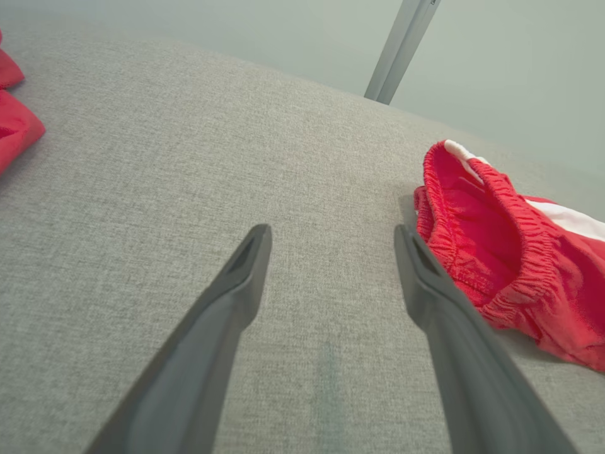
waistband (x, y) - <474, 215>
pixel <181, 280> camera distance - 151mm
